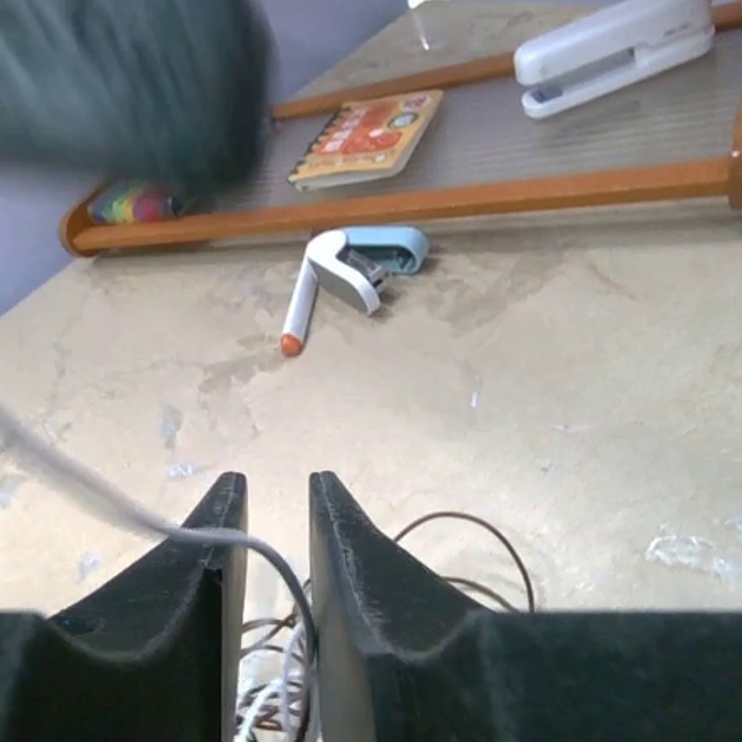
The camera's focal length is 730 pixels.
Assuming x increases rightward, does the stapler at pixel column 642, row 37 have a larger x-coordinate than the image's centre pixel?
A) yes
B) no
A) yes
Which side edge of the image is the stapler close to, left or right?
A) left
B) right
B) right
